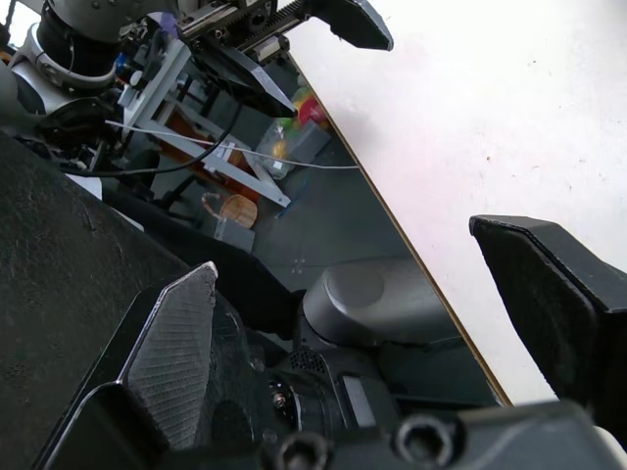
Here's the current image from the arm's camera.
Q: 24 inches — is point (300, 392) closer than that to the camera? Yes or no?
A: Yes.
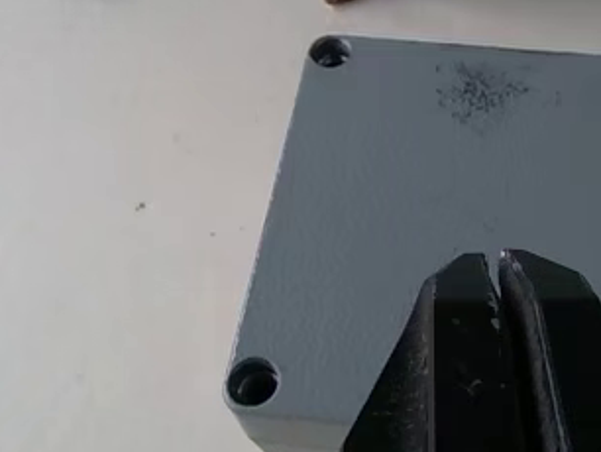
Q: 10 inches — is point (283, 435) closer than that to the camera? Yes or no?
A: Yes.
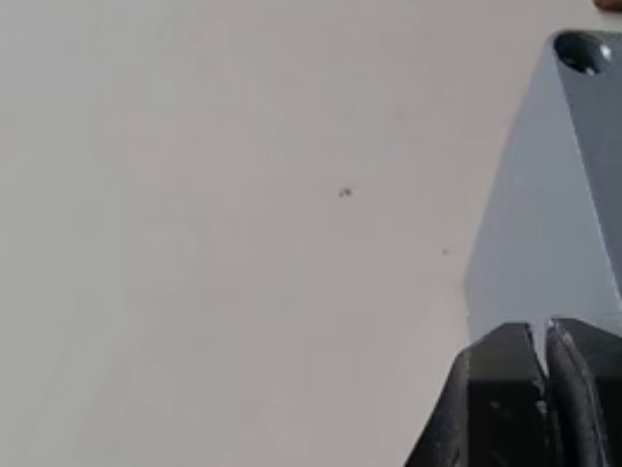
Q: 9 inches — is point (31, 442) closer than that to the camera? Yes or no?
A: Yes.
